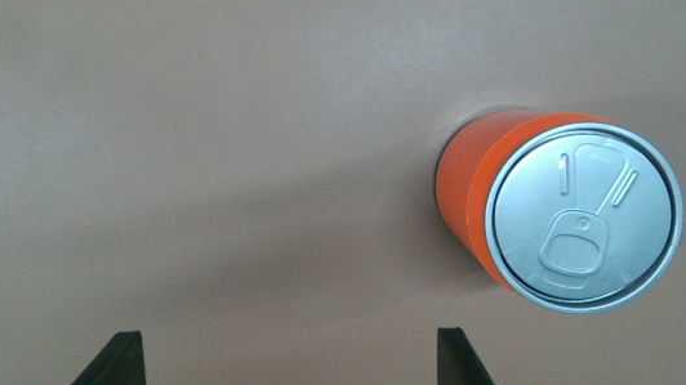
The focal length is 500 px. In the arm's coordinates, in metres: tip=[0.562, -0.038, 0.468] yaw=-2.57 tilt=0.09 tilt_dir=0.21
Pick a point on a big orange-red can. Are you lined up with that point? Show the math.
Big orange-red can: pixel (560, 213)
Spot straight below the gripper: (344, 170)
Gap right in the picture: about 0.192 m
Gap up in the picture: about -0.014 m
Picture right, in the arm's axes = (cos(yaw), sin(yaw)) = (cos(-2.57), sin(-2.57)) = (-0.841, -0.541)
Picture up, in the arm's axes = (-sin(yaw), cos(yaw)) = (0.541, -0.841)
Move = gap right * picture right + gap up * picture up = 0.192 * (-0.841, -0.541) + (-0.014) * (0.541, -0.841) = (-0.169, -0.092) m
New position = tip + move = (0.562, -0.038) + (-0.169, -0.092) = (0.393, -0.130) m
Distance to move = sqrt((-0.169)^2 + (-0.092)^2) = 0.192 m
Lined up (within 0.02 m)? 0.192 >= 0.02, so no
